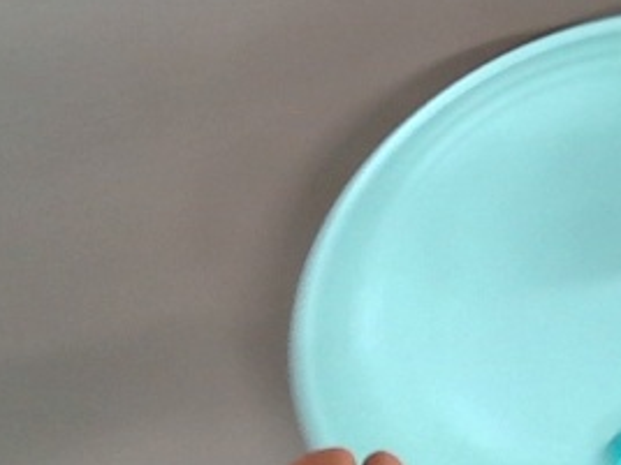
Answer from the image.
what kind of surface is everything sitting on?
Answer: a plain grey-brown surface
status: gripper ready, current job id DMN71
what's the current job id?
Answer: the current job id is DMN71.
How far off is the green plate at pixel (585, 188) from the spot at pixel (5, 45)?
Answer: 16.2 centimetres.
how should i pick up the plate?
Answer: grip it by the rim and keep it level so anything on it doesn't slide off.
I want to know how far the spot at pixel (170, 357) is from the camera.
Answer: 28.6 centimetres.
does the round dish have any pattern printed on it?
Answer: no, it looks plain, with just a raised rim around the edge.
